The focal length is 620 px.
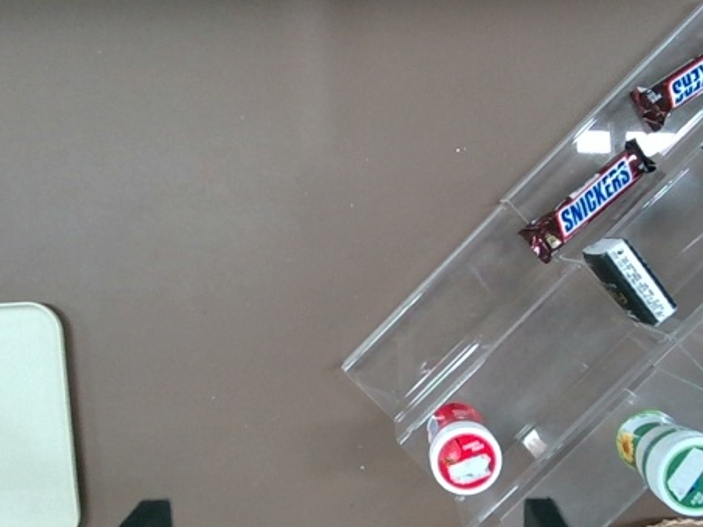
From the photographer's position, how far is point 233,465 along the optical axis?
634 mm

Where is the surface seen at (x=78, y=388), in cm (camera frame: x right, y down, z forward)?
(-27.4, 12.7, 63.7)

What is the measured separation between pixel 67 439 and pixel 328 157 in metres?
0.388

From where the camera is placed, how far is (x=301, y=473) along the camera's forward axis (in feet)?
2.063

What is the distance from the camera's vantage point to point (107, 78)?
0.627m

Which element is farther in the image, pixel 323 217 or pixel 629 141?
pixel 323 217

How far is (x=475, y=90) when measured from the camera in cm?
61.3

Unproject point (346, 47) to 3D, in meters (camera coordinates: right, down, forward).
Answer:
(-0.004, -0.211, 0.615)

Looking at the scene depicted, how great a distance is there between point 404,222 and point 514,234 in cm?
11.2

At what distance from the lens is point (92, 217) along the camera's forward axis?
63.3 cm

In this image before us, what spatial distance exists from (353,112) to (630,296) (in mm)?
317

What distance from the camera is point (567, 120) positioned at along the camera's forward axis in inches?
24.02

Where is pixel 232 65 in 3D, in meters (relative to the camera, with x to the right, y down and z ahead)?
(-0.116, -0.193, 0.622)

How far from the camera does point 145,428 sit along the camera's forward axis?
0.637 meters

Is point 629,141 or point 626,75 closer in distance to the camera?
point 629,141

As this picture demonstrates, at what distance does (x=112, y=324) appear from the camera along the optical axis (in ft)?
2.082

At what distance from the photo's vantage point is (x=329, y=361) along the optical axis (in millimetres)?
627

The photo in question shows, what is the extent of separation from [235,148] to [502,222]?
27.5 centimetres

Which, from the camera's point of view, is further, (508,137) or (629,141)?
(508,137)

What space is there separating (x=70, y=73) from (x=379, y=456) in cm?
48.5

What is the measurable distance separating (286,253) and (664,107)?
376 mm
